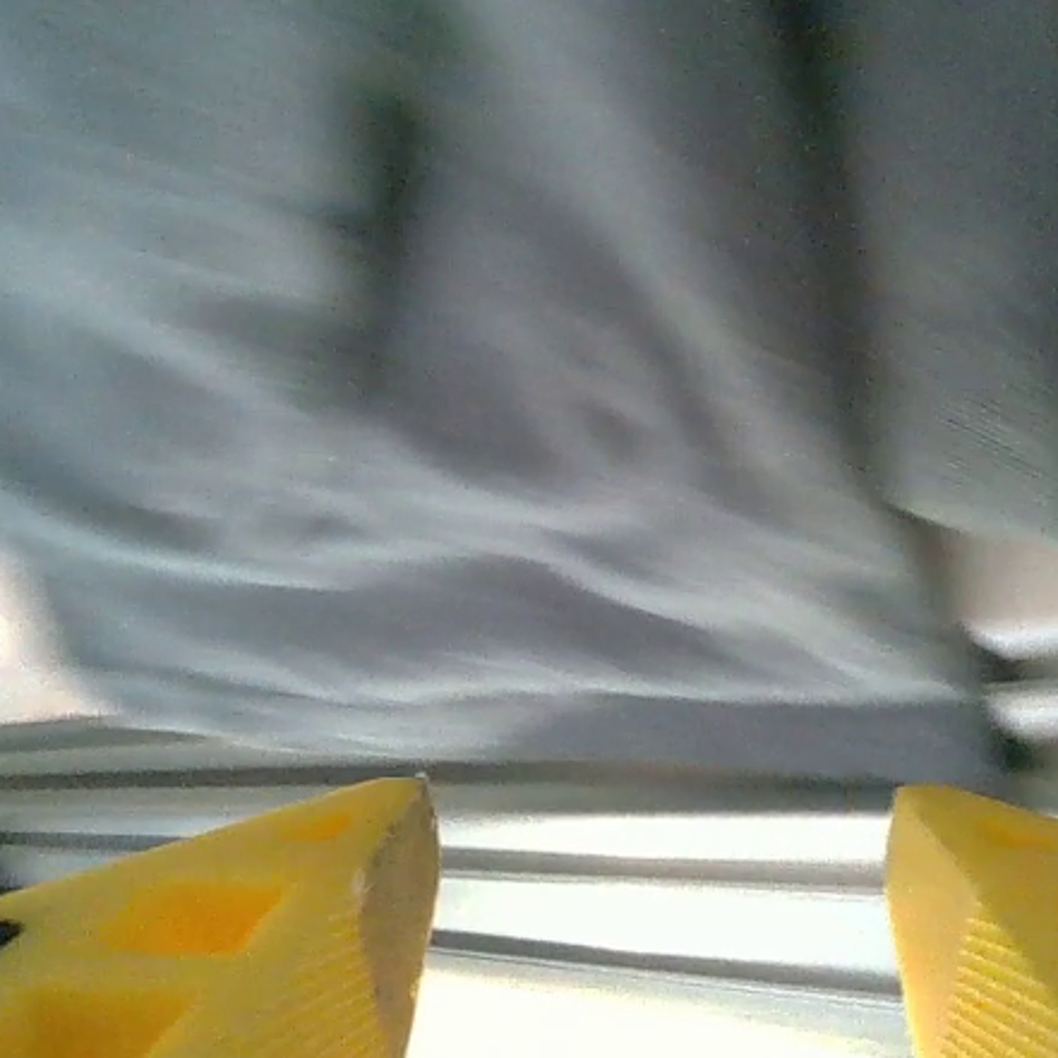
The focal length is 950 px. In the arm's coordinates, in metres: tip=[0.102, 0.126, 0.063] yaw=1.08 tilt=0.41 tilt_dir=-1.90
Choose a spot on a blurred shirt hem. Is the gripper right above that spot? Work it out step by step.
Blurred shirt hem: at (608, 634)
Spot straight below the gripper: (786, 596)
Error right in the image ≈ -0.032 m
Error up in the image ≈ -0.024 m
Image right, in the arm's axes = (cos(yaw), sin(yaw)) = (cos(1.08), sin(1.08)) = (0.471, 0.882)
Image up, in the arm's axes = (-sin(yaw), cos(yaw)) = (-0.882, 0.471)
Move = error right × image right + error up × image up = -0.032 × (0.471, 0.882) + (-0.024) × (-0.882, 0.471) = (0.006, -0.040) m
New position = tip + move = (0.102, 0.126) + (0.006, -0.040) = (0.108, 0.086) m
Distance to move = √(0.006² + (-0.040)²) = 0.040 m
Lined up (within 0.02 m)? 0.040 ≥ 0.02, so no
